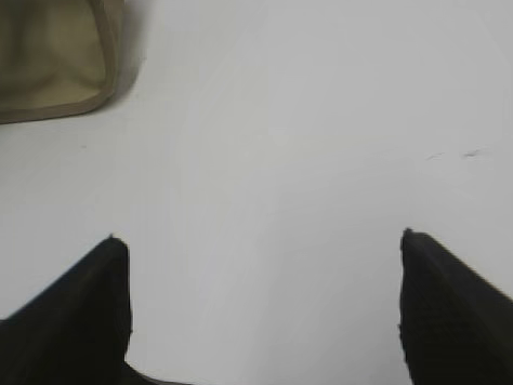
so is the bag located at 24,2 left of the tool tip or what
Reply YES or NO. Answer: YES
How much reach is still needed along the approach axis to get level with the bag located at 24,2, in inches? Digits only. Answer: 11.5
